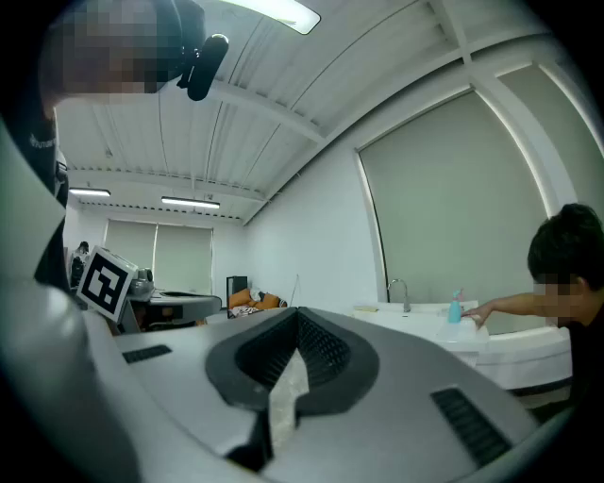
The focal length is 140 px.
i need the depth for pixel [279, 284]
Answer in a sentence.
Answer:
In this image, the depth of pixel [279, 284] is roughly 251 cm.
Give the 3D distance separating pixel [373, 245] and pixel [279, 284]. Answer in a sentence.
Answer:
The estimated distance from pixel [279, 284] to pixel [373, 245] is 183 cm.
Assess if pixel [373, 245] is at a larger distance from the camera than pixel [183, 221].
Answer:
No
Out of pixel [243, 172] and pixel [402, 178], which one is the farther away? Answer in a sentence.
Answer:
Checking pixel [243, 172] against pixel [402, 178], the farther from the camera turns out to be pixel [243, 172].
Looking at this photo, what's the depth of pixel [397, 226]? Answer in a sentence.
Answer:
The photo places pixel [397, 226] at a depth of 122 cm.
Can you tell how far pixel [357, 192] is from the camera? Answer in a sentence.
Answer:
Seen from the camera, pixel [357, 192] lies at a depth of 140 cm.
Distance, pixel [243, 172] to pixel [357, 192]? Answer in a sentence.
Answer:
Going straight from pixel [243, 172] to pixel [357, 192] covers 195 cm.
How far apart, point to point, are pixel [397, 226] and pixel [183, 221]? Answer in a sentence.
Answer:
The distance of pixel [397, 226] from pixel [183, 221] is about 487 cm.
